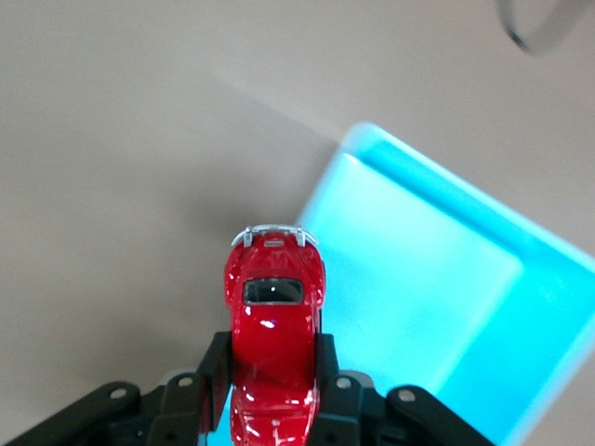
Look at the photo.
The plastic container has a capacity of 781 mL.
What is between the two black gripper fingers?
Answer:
A shiny red toy car is between the gripper fingers.
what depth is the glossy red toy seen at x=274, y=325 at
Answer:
14.5 centimeters
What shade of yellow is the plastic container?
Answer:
It's blue, not yellow.
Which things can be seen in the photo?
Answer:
A red toy car, a bright blue container, a black gripper and part of a dark curved object on a greyish surface are in view.
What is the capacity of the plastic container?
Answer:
The plastic container's capacity is 781 mL.
